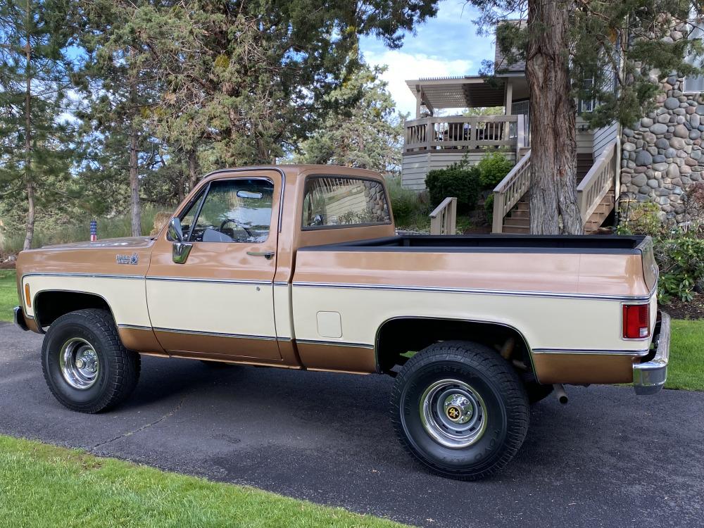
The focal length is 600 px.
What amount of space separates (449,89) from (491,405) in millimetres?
21671

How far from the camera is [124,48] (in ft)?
50.3

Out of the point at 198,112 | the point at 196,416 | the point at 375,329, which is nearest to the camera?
the point at 375,329

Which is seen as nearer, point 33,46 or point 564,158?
point 564,158

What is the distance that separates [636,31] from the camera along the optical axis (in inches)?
463

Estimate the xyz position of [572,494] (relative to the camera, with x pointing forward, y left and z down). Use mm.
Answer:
(3738, -1362, 1428)

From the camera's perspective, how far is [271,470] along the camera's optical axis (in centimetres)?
409

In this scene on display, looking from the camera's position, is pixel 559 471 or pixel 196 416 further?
pixel 196 416

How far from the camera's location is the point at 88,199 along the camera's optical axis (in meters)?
17.9

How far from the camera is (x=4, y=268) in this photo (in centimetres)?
1811

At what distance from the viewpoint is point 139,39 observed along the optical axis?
15.0 m

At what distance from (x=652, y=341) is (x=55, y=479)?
406cm

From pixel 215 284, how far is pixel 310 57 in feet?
38.0

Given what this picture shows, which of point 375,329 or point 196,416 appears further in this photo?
point 196,416

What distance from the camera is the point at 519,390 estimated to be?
3.81m

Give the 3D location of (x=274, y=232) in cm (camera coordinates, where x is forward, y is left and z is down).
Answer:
(446, 58, -23)

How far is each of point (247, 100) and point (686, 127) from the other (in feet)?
32.6

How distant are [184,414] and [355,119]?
38.6m

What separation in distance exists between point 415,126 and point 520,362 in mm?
17187

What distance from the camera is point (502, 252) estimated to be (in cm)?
373

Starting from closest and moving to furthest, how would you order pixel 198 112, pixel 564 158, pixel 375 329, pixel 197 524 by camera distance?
pixel 197 524 → pixel 375 329 → pixel 564 158 → pixel 198 112

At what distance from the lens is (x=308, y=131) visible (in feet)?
58.1

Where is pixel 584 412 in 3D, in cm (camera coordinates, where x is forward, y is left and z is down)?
(520, -201, 128)
